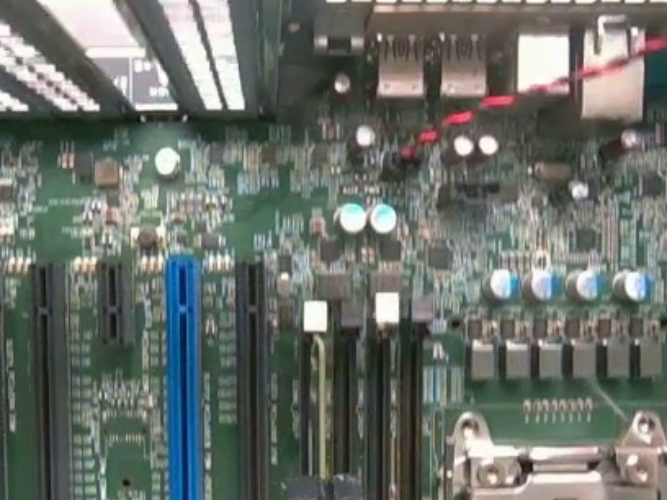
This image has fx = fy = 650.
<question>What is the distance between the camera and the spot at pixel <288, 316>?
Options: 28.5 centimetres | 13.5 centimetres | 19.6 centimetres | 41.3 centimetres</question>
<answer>19.6 centimetres</answer>
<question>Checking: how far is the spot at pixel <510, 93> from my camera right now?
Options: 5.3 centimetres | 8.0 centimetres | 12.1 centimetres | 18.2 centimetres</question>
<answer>18.2 centimetres</answer>
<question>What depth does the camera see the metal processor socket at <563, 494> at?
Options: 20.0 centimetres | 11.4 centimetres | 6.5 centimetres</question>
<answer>20.0 centimetres</answer>
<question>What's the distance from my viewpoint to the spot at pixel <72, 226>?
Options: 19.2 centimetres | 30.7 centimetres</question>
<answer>19.2 centimetres</answer>
